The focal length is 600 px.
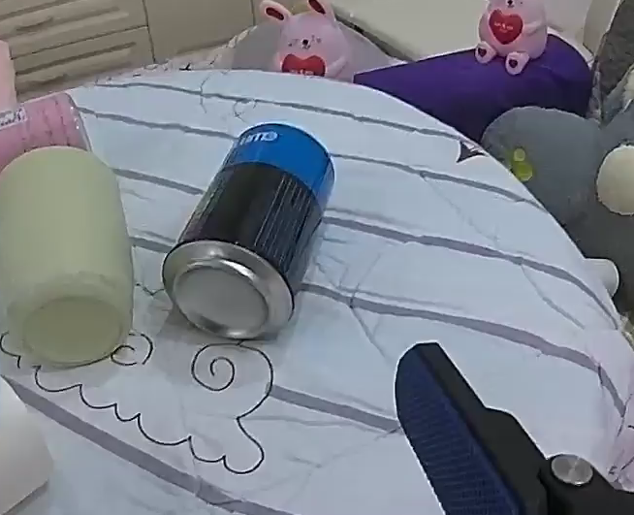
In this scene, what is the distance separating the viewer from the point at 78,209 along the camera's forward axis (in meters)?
0.28

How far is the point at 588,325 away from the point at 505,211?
98mm

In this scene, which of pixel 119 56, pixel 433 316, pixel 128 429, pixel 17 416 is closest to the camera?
pixel 17 416

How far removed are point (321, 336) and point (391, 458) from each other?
77mm

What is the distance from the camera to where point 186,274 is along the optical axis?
267 millimetres

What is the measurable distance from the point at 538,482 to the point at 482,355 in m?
0.20

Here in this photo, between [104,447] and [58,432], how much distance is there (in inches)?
0.96

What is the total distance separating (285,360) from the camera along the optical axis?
28.2cm

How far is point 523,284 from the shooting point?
314mm

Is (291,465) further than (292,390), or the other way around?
(292,390)

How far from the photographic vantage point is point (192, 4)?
6.396 ft

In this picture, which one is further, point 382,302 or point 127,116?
point 127,116

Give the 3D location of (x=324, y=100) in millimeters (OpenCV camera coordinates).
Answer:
(8, -129, 485)

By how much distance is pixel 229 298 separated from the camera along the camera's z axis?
0.27 metres

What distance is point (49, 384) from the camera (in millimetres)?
266

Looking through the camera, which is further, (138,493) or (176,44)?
(176,44)

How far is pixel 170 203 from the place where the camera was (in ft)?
1.26

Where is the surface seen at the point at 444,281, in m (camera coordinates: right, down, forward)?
(0.069, 0.014, 0.318)

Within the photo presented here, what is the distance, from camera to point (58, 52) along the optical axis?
1833 millimetres

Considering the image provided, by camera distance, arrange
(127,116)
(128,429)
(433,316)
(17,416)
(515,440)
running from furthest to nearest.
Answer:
(127,116)
(433,316)
(128,429)
(17,416)
(515,440)

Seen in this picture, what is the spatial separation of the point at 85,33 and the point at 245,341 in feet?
6.24

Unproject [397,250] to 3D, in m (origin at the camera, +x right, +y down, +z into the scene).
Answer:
(0.046, -0.003, 0.339)

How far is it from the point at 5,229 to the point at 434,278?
0.744ft
